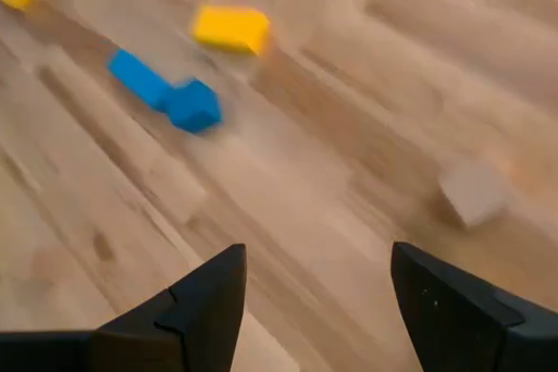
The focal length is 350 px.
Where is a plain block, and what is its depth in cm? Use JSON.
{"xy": [474, 195], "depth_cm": 20.7}
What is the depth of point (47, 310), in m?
0.34
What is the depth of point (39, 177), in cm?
37.2
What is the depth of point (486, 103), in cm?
22.1
